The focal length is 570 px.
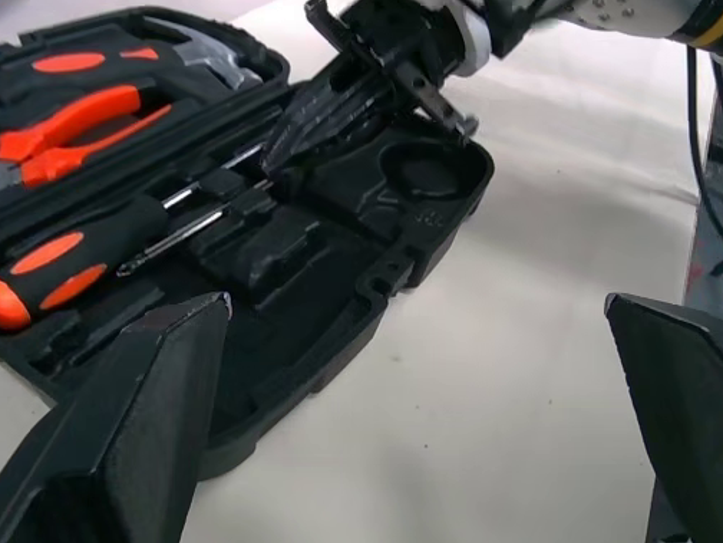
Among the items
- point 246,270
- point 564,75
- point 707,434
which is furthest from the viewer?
point 564,75

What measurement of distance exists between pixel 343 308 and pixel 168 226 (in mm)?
86

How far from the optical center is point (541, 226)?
0.32 m

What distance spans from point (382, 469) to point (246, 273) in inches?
3.76

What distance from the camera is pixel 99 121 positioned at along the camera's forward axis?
0.970ft

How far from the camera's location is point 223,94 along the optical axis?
0.33 metres

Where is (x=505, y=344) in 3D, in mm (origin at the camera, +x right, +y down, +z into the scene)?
(64, 32, 251)

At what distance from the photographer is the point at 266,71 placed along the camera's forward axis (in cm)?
35.9

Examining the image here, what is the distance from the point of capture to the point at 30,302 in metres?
0.21

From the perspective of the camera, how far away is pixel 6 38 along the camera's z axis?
388 mm

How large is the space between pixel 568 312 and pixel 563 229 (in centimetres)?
6.5

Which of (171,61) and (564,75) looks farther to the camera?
(564,75)

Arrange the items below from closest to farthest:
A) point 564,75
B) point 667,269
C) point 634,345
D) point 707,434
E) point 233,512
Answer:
point 707,434
point 634,345
point 233,512
point 667,269
point 564,75

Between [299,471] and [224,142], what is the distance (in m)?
0.17

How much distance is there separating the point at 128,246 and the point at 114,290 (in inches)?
0.79

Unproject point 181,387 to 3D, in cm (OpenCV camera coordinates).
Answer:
(-2.5, 1.6, 8.0)

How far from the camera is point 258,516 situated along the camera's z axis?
0.606 feet

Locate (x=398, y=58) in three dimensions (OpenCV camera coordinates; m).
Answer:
(0.018, -0.105, 0.281)

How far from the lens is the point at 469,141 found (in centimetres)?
31.3

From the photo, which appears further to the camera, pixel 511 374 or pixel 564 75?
pixel 564 75

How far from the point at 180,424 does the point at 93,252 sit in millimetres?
171

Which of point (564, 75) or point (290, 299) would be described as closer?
point (290, 299)

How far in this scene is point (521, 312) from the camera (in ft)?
0.87
